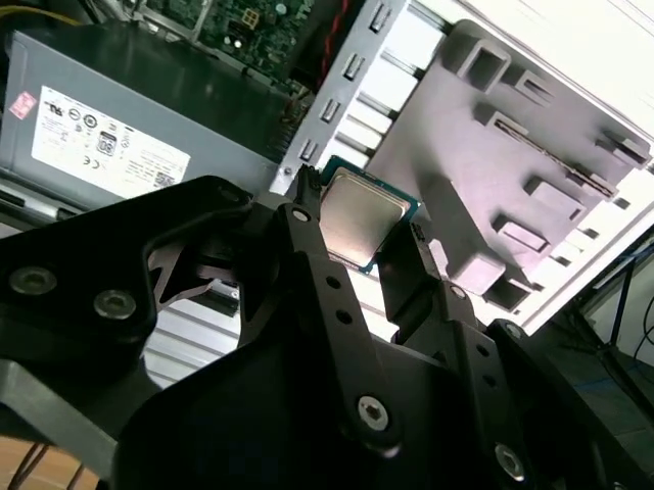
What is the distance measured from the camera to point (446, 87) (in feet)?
1.117

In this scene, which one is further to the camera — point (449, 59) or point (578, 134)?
point (578, 134)

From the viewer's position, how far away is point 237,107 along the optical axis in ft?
0.854

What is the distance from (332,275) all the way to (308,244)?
14 millimetres

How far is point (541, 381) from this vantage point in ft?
0.326

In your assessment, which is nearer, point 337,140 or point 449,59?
point 449,59

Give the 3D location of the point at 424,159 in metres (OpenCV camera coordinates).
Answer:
(0.091, -0.077, 0.374)

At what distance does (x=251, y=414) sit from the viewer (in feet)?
0.201

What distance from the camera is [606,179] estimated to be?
14.92 inches

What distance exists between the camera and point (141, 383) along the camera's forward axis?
65 mm

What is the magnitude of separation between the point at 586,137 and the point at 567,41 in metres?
0.086

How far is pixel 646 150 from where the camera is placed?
0.343 m

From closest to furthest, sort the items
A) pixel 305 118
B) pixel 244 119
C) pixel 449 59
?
pixel 305 118 < pixel 244 119 < pixel 449 59

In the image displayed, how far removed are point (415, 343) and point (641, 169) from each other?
35.3cm

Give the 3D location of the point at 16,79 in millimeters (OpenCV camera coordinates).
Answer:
(-154, -82, 199)

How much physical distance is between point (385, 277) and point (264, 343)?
8.4 centimetres

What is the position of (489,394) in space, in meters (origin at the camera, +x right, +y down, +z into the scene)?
(0.033, 0.030, 0.080)

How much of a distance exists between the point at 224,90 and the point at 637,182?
391mm

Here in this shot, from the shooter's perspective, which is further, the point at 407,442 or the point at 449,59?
the point at 449,59

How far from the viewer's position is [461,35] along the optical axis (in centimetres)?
31.3

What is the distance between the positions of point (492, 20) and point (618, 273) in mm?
1242

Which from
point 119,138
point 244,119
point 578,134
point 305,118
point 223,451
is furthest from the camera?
point 578,134

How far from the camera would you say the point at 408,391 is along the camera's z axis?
3.10 inches
